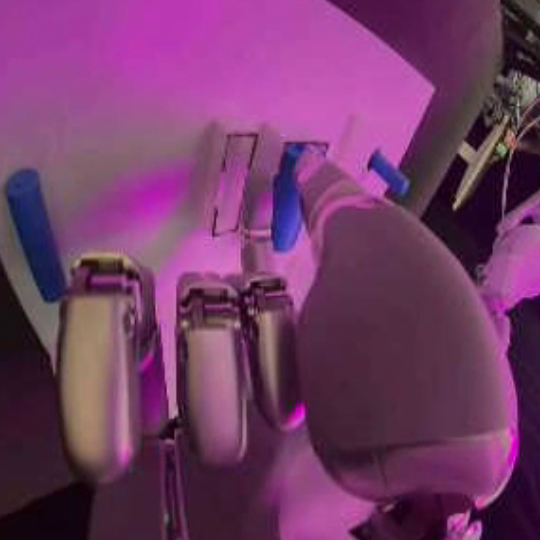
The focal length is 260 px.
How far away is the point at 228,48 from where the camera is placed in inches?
3.94

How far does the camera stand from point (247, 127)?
135mm

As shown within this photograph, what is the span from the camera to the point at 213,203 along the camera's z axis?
15.4 cm

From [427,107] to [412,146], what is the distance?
0.053 meters

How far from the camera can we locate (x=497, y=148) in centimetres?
107.5

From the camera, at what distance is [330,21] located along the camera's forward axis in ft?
0.386

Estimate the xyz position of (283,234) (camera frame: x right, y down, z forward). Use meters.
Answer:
(0.009, -0.019, 0.167)

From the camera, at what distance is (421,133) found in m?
0.295

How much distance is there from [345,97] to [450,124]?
13.92 inches

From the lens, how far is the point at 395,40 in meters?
0.155

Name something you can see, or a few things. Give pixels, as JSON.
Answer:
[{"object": "cylinder", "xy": [33, 228]}]

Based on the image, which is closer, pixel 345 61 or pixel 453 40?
pixel 345 61

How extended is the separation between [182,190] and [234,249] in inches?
2.62

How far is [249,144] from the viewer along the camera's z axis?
0.132 meters

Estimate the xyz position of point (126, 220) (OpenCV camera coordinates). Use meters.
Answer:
(-0.076, -0.019, 0.122)

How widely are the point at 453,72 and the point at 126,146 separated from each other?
396 mm

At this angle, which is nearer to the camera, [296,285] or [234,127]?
[234,127]

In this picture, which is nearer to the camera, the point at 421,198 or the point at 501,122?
the point at 421,198
